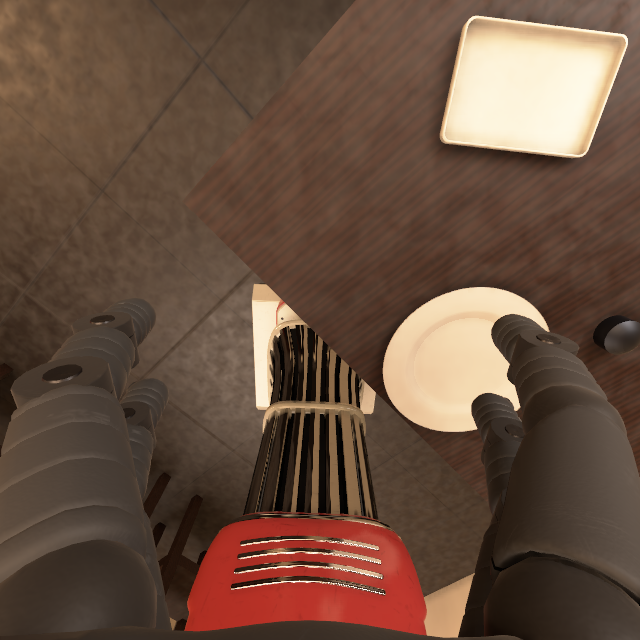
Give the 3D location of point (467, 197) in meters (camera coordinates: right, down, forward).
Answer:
(0.195, -0.162, 0.426)

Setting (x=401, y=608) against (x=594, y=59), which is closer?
(x=594, y=59)

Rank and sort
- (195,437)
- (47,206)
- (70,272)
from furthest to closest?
(195,437)
(70,272)
(47,206)

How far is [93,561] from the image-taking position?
0.123 ft

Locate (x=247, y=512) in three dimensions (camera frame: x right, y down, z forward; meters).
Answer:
(-0.125, 0.333, 0.556)

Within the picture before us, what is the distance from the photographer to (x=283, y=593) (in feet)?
1.35

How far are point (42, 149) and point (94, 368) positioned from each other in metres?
1.46

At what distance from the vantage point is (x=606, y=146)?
1.316 feet

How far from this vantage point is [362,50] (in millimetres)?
367

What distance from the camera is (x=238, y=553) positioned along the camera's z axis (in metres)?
0.47

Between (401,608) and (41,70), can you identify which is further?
(41,70)

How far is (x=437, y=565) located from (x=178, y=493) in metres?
1.55

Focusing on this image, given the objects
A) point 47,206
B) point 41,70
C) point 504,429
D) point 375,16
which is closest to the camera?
point 504,429

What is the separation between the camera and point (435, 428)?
555mm

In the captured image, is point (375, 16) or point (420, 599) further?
point (420, 599)

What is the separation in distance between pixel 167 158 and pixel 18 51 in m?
0.50

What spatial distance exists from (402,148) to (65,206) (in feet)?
4.17

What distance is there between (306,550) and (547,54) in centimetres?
69.3

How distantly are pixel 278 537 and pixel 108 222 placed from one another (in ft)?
3.93

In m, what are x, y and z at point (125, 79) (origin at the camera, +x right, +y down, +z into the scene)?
(-0.606, -0.750, 1.003)

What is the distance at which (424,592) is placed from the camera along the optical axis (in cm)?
200.2

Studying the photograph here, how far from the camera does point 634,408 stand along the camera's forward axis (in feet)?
1.81

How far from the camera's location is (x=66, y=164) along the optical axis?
109.7 centimetres
